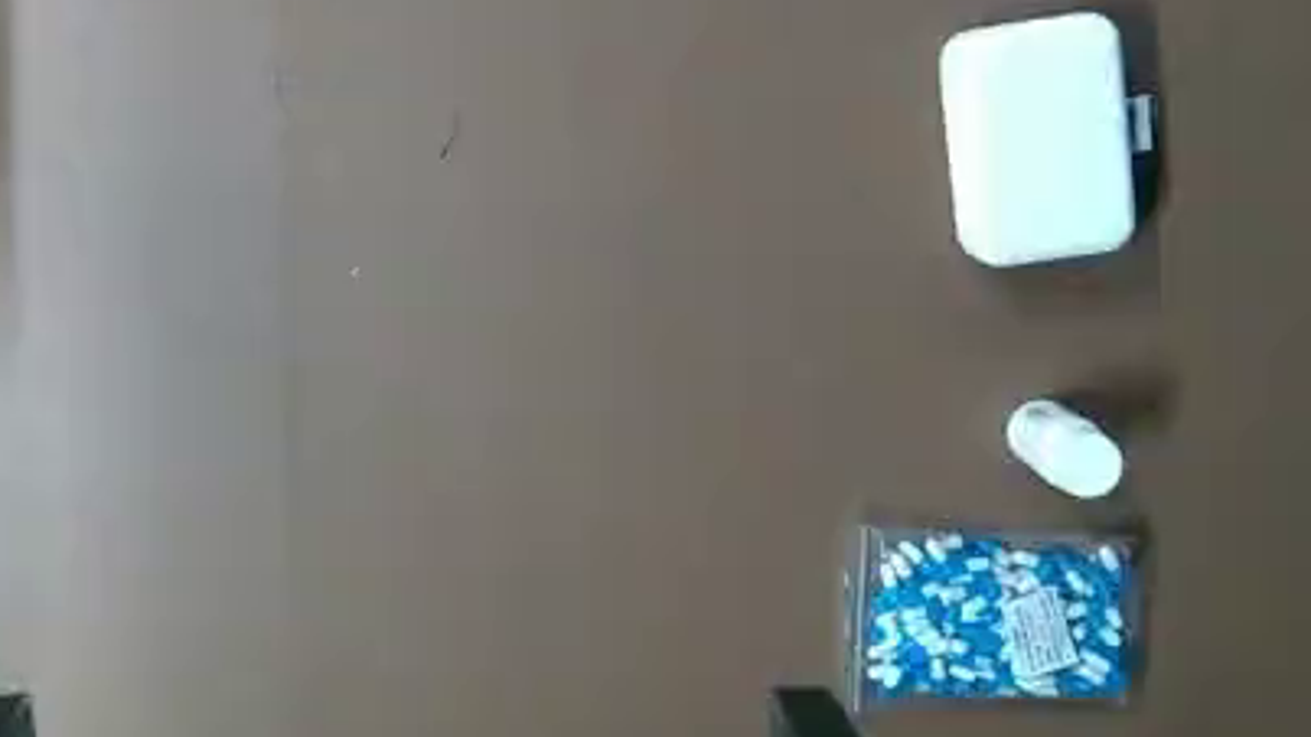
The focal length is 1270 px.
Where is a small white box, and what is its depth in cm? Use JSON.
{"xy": [1035, 89], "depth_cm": 56.1}
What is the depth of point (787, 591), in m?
0.63
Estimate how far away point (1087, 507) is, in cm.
61.8
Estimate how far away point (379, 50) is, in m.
0.60
